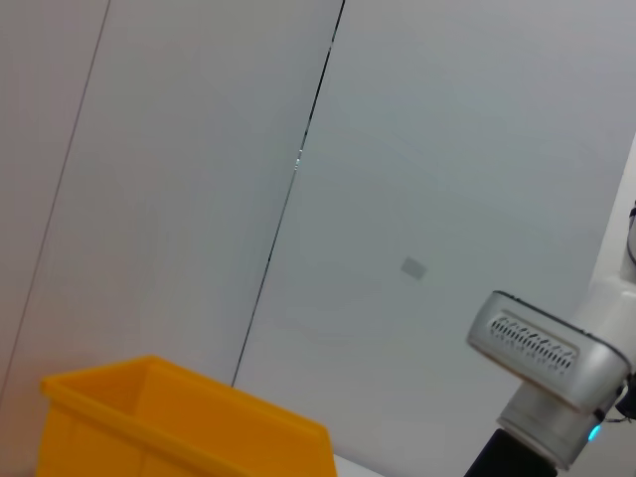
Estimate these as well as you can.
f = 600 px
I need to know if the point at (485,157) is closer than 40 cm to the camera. nope
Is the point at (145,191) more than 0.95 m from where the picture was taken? nope
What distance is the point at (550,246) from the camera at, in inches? 29.3 in
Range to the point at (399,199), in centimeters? 80.3 cm
